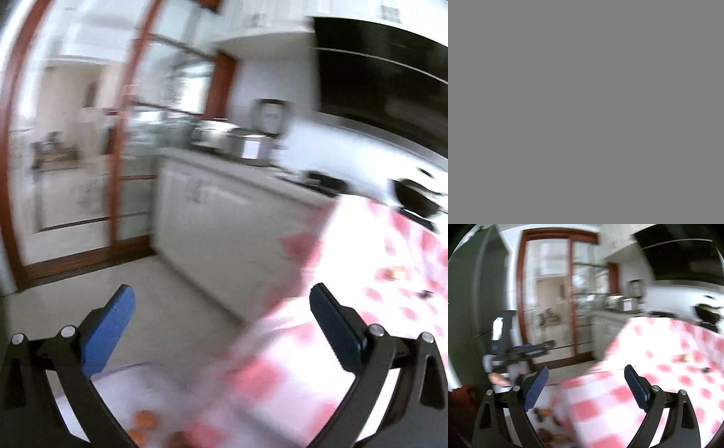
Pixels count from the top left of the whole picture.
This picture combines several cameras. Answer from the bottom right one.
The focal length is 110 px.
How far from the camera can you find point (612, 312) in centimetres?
131.1

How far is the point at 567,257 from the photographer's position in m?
1.266

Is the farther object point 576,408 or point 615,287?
point 615,287

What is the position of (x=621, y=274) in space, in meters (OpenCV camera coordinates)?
(0.577, -1.039, 1.445)

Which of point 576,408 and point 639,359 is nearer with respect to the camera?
point 576,408

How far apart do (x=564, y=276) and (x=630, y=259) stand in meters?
1.021

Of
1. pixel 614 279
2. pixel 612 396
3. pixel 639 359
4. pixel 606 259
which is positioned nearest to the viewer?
pixel 612 396

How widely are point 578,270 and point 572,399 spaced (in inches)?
65.66

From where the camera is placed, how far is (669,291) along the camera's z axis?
784 mm

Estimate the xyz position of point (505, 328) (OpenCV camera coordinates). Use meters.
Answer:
(-0.144, -0.017, 0.148)

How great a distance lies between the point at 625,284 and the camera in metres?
1.425

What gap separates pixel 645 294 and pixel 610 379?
1.232 metres

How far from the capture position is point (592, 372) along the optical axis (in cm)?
37.4

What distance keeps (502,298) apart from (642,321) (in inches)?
58.51

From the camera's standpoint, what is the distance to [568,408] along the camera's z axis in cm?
23.4

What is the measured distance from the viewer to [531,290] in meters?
1.272

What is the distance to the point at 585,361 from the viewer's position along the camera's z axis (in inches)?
67.86

